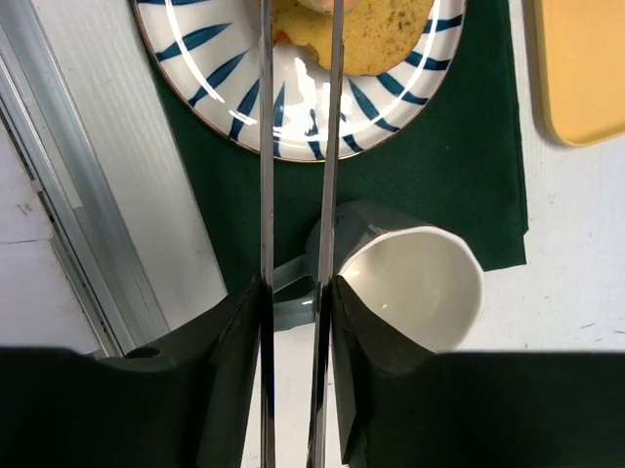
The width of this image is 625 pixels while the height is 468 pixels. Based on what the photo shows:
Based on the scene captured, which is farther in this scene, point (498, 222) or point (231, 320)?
point (498, 222)

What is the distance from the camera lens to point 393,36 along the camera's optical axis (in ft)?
0.748

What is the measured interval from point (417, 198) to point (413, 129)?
0.163 feet

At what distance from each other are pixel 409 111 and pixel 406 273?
0.110 meters

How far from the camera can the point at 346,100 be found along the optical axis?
0.836ft

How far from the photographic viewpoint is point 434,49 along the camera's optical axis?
0.254 meters

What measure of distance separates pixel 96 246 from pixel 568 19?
38.3 cm

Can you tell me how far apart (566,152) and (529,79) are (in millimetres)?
73

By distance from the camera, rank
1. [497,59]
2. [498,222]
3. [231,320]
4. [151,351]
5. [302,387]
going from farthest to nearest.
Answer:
[302,387] > [498,222] > [497,59] > [231,320] > [151,351]

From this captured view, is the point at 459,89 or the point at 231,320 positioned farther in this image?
the point at 459,89

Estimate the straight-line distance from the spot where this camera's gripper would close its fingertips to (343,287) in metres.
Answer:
0.027

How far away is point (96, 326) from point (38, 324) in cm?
3.7

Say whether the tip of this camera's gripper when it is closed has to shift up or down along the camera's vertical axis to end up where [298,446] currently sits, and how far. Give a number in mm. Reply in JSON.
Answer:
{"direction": "down", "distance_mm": 171}

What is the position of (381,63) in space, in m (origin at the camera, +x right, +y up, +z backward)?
(0.042, 0.107, -0.231)

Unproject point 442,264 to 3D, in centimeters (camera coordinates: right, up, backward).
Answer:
(6.7, -1.3, -19.8)

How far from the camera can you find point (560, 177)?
0.323 metres

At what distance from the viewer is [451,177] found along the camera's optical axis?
11.01 inches

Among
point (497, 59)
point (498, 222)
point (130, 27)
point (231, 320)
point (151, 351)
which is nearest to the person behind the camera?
point (151, 351)

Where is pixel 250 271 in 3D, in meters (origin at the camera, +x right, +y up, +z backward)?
(-0.046, -0.023, -0.282)

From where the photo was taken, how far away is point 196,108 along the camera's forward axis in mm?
232

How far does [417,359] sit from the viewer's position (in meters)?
0.071

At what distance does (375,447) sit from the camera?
0.065 m

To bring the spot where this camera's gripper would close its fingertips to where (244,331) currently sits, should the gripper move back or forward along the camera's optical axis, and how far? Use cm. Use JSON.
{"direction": "back", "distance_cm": 4.1}

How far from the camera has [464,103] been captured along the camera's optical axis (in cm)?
26.6

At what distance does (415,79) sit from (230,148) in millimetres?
133

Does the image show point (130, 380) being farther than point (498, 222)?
No

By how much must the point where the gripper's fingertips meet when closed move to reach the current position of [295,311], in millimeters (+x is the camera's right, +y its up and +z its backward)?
(-2, -19, -42)
